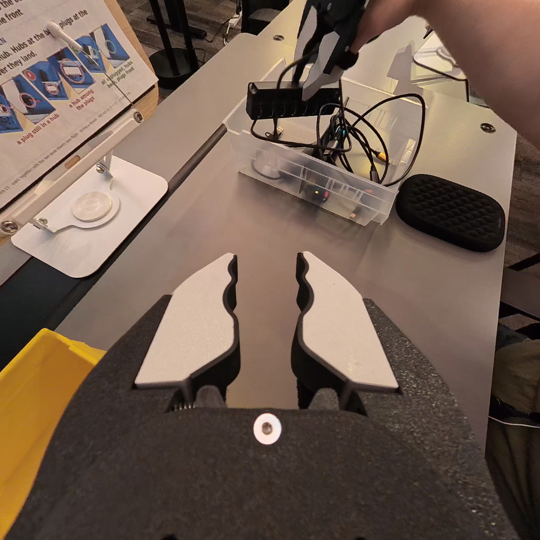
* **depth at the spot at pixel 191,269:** 36.3 cm
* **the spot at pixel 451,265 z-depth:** 38.5 cm
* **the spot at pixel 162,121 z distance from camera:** 49.3 cm
